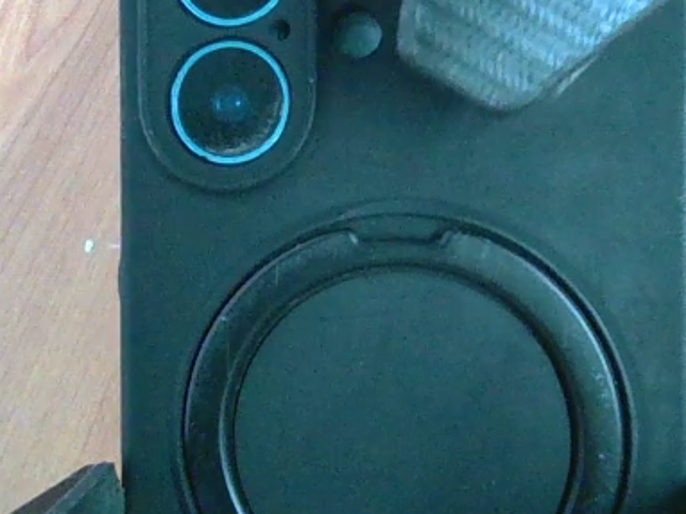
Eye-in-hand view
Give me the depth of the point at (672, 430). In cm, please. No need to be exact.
8 centimetres.
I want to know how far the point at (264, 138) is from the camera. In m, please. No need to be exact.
0.09 metres.
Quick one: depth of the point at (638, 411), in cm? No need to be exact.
8 centimetres.
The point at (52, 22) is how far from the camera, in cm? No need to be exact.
30 centimetres.
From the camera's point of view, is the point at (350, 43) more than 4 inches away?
No.
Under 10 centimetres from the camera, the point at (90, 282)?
No.
